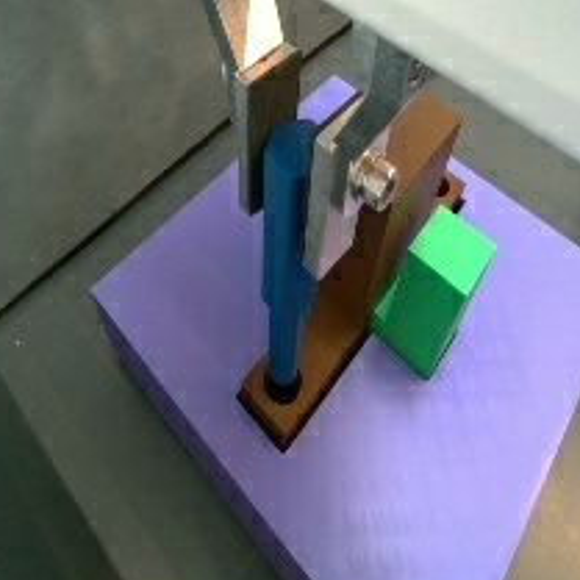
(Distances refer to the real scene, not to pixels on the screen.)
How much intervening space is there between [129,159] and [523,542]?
33.6cm

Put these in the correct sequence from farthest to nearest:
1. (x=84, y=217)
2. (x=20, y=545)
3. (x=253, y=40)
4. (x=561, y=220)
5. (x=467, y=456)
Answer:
(x=561, y=220) → (x=84, y=217) → (x=467, y=456) → (x=20, y=545) → (x=253, y=40)

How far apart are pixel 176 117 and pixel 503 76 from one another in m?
0.341

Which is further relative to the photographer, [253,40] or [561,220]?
[561,220]

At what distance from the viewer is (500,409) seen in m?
0.227

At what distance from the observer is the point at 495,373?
0.776 ft

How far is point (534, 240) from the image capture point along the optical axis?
0.928 feet

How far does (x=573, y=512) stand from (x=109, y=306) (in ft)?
0.931

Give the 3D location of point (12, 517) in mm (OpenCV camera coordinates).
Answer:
(-122, 75, 181)

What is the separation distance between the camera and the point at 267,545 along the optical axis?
0.215 m

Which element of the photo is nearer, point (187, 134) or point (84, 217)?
point (84, 217)

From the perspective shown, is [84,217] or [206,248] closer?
[206,248]

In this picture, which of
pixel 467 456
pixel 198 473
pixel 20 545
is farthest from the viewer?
pixel 198 473

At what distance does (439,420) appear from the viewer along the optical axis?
222mm

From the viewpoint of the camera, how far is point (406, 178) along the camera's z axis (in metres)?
0.186

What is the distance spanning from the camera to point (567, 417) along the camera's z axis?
22.7 cm

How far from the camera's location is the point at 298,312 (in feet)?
0.581

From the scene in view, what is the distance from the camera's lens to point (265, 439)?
0.212m

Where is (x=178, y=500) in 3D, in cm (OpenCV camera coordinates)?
(-6.5, 9.2, 24.7)

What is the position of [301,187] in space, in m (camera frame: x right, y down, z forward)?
(0.003, -0.024, 0.136)

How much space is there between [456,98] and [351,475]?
0.343 m

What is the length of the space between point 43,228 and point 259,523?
0.228 meters

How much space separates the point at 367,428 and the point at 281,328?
0.069m
